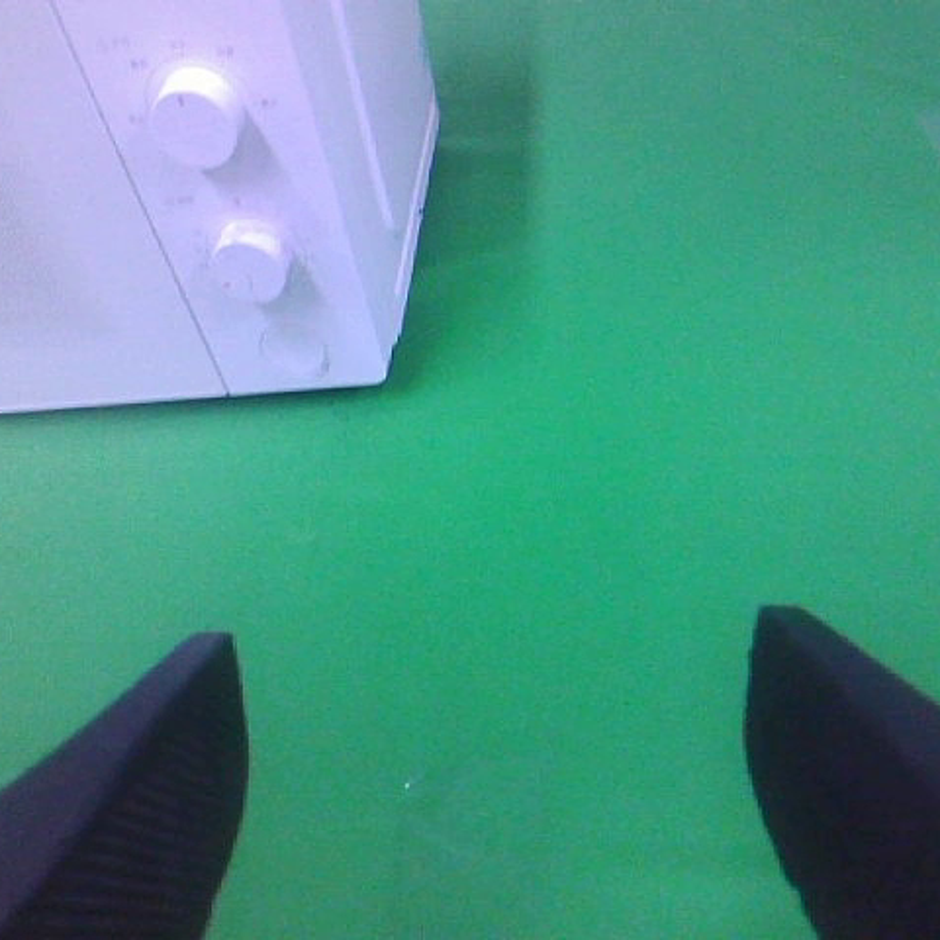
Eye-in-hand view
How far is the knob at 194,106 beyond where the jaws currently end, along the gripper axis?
33.4 cm
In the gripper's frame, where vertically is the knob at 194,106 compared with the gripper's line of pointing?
Up by 5.9 cm
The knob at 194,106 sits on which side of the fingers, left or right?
Left
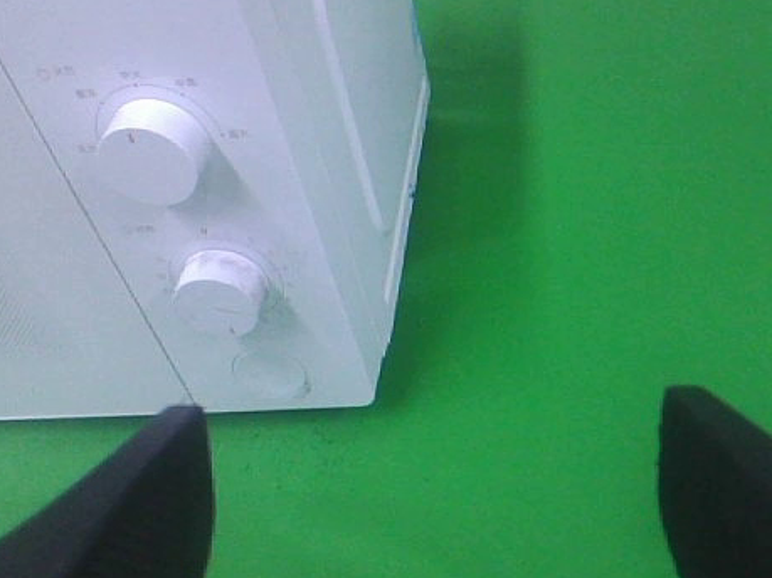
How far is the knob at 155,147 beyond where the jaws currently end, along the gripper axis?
19.1 cm
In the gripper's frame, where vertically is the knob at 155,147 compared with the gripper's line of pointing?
Up by 0.1 cm
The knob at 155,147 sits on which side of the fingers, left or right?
Left
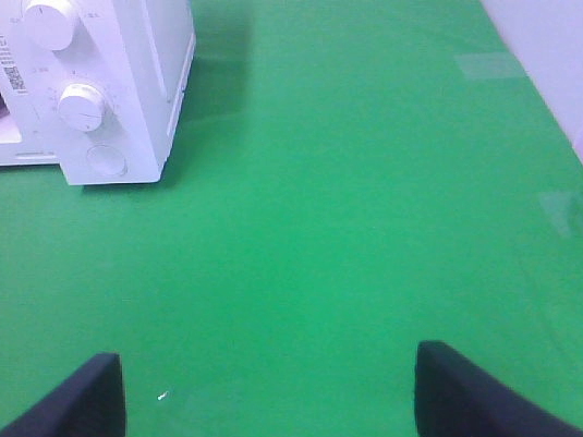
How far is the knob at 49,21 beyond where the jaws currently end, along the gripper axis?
33.3 cm
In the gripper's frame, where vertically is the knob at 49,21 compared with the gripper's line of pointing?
Up by 8.4 cm
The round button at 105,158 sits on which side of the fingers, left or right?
Left
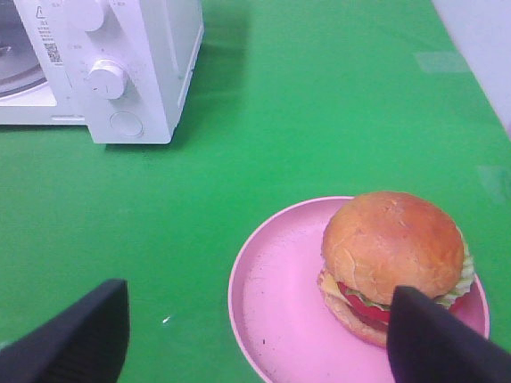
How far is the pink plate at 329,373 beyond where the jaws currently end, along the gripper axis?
17.7 cm
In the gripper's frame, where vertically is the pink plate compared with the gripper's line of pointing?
Down by 17.0 cm
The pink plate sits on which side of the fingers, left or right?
Right
